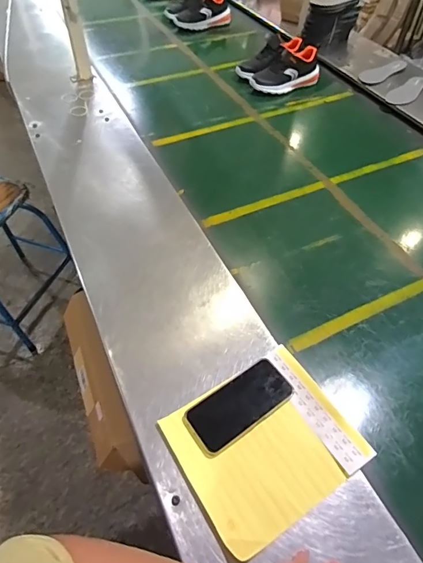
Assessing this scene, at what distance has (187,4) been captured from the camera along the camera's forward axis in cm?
154.1

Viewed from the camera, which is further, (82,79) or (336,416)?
(82,79)

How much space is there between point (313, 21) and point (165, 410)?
140.0 centimetres

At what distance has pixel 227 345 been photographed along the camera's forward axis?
669mm

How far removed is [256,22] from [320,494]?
196.6cm

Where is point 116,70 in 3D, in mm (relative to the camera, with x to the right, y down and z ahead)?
(-321, -714, 1322)

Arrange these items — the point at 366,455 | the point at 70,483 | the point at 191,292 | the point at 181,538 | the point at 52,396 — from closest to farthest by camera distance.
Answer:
the point at 181,538 → the point at 366,455 → the point at 191,292 → the point at 70,483 → the point at 52,396

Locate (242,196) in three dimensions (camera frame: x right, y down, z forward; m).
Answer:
(0.081, -0.219, 1.008)

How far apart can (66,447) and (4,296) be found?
2.171ft

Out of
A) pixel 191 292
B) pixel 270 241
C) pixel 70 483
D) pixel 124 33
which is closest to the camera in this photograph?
pixel 191 292

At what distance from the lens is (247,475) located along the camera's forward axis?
0.538 meters

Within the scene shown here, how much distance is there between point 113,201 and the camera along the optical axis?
0.862 metres

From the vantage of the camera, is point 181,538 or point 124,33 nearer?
point 181,538

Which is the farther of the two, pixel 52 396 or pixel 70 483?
pixel 52 396

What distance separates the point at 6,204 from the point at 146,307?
71.4 cm

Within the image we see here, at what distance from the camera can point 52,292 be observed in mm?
1517

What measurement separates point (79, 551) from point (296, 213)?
75.8 cm

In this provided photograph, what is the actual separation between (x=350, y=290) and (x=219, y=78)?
2.884 ft

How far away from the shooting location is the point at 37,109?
1.111 m

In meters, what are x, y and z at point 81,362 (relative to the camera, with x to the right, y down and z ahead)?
(-0.264, 0.165, 0.793)

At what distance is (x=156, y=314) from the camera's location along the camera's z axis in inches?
28.17

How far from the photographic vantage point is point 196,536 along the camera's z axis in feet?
1.598

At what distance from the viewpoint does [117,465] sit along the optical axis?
66.7 centimetres
